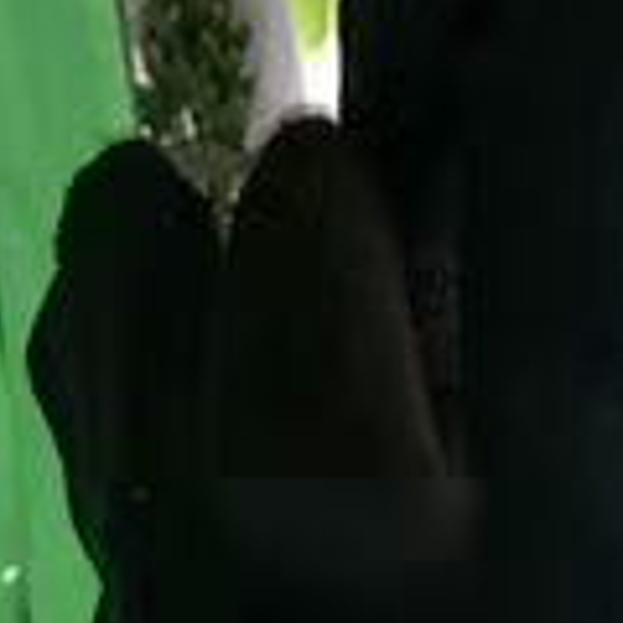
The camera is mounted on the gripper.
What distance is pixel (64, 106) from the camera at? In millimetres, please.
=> 1195
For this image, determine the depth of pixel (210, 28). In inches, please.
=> 121.3
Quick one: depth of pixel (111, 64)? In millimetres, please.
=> 1284
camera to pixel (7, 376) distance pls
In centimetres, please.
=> 113.6
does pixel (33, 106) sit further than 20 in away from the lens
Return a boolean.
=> true
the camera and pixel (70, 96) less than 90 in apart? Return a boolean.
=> true
